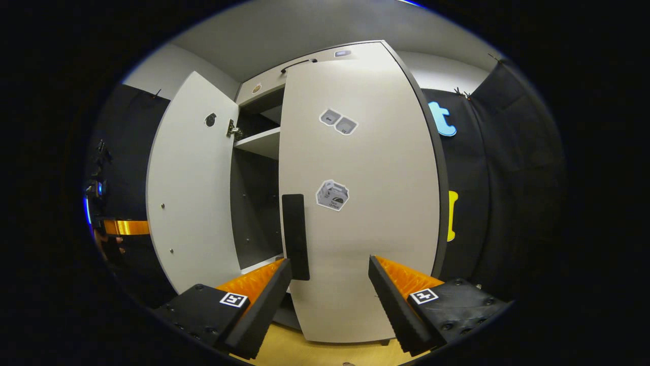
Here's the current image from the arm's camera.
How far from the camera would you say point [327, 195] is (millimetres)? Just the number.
193
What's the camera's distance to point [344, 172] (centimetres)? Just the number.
19.3
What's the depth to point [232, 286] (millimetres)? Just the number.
79
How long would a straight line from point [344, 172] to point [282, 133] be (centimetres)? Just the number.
10.6
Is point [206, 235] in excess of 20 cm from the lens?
yes
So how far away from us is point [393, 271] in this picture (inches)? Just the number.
4.2
